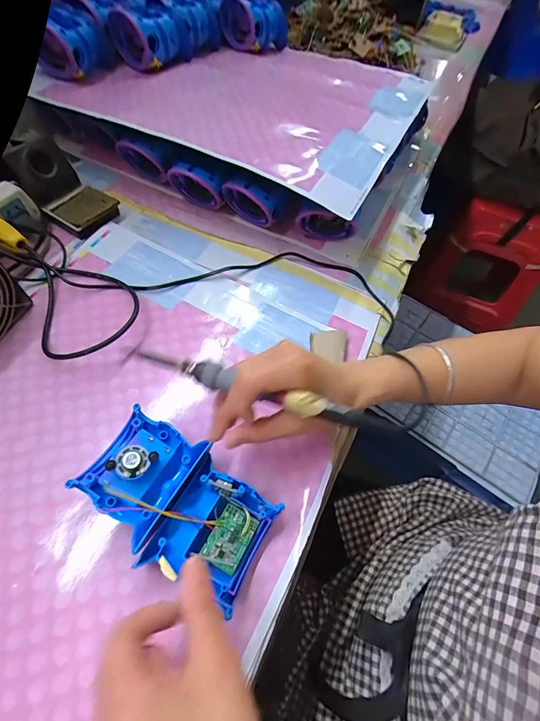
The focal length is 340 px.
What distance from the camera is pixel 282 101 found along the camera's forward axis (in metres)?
0.485

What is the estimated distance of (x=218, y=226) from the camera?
1.560 feet

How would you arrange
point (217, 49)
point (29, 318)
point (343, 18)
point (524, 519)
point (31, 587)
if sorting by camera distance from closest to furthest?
point (524, 519) < point (31, 587) < point (29, 318) < point (217, 49) < point (343, 18)

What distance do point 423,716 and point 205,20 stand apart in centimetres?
89.2

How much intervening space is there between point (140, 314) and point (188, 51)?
1.465 ft

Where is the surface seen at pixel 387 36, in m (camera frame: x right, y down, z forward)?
(0.246, -0.682, 0.706)

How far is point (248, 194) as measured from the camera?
42.2 centimetres

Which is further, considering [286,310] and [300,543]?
[286,310]

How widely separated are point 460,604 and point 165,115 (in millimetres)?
624

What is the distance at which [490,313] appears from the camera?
3.754 feet

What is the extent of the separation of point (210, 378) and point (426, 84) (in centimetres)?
66.0

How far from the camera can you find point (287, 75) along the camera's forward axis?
0.537 metres

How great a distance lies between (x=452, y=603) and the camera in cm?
28.6

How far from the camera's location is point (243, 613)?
0.255 m

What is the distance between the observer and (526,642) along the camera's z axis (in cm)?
17.1

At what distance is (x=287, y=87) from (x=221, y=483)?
58.3 centimetres

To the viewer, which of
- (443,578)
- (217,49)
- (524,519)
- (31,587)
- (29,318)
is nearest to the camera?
(524,519)

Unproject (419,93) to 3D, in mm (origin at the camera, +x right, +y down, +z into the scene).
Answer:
(247, -443, 557)

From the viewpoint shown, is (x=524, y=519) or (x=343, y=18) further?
(x=343, y=18)

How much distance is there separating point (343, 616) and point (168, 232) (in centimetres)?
52.5

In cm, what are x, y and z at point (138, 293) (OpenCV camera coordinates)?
(-15.7, -8.0, 40.0)

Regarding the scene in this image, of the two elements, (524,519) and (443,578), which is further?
(443,578)

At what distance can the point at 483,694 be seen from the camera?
176 mm
